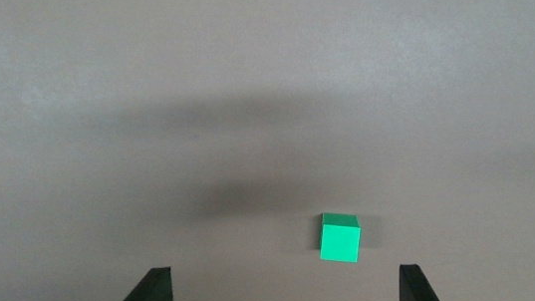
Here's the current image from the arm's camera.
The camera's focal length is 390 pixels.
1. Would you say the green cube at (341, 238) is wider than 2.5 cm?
Yes.
